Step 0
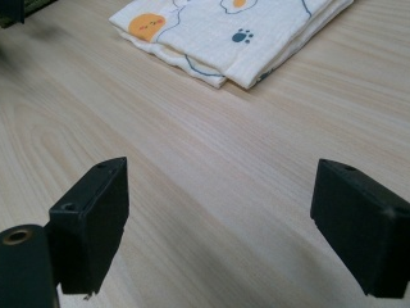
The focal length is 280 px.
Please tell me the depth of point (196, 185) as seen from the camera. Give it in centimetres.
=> 14.4 centimetres.
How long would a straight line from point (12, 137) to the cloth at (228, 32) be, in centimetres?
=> 17.1 centimetres.
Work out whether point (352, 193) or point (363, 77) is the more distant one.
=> Point (363, 77).
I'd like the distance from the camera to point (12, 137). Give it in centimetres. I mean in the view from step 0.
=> 19.3 centimetres.
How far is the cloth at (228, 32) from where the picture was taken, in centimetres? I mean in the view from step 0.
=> 19.5 centimetres.
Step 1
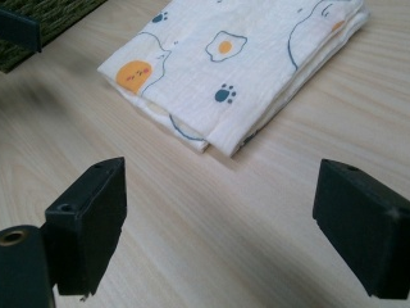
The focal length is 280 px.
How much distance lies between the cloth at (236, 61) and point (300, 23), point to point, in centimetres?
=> 4.9 centimetres.
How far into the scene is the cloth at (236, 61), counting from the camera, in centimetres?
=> 19.6 centimetres.
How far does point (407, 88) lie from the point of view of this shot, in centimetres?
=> 16.4 centimetres.
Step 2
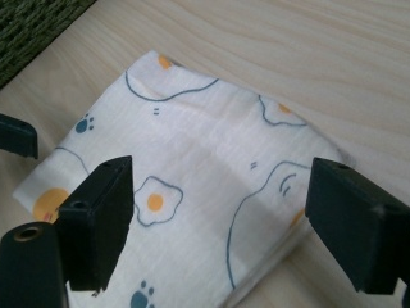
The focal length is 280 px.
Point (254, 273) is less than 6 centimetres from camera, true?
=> No.
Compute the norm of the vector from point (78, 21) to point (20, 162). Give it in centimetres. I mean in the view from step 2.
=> 15.6 centimetres.
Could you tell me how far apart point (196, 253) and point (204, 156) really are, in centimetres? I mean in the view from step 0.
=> 5.2 centimetres.
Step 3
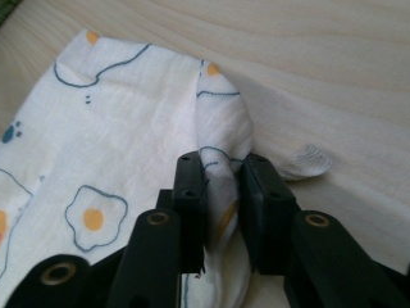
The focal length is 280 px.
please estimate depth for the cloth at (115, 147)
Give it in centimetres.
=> 10.9 centimetres.
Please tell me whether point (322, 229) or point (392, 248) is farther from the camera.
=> Point (392, 248).
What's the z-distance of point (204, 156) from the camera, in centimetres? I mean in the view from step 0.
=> 15.4 centimetres.
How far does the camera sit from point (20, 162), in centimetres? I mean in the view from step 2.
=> 22.3 centimetres.
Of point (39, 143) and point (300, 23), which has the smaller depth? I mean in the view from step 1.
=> Point (300, 23).
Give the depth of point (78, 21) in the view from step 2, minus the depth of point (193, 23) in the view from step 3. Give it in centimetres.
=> 12.5 centimetres.
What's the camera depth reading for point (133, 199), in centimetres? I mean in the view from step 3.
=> 9.6 centimetres.
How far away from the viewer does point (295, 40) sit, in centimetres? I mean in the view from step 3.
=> 12.7 centimetres.
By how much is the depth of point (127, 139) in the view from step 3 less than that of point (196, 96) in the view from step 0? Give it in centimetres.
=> 7.6 centimetres.
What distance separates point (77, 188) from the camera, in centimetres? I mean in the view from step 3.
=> 11.0 centimetres.
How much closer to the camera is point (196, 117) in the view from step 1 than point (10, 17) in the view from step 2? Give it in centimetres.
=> 6.7 centimetres.
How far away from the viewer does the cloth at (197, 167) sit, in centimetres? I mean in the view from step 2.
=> 15.2 centimetres.
